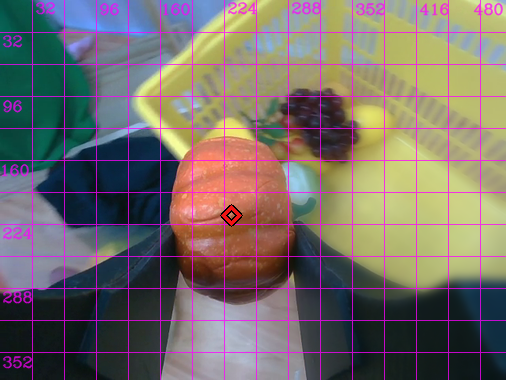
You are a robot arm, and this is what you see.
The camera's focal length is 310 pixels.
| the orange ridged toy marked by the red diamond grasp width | 4.9 centimeters. |
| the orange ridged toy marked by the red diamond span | 7.1 centimeters. |
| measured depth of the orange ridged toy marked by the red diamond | 11.1 centimeters. |
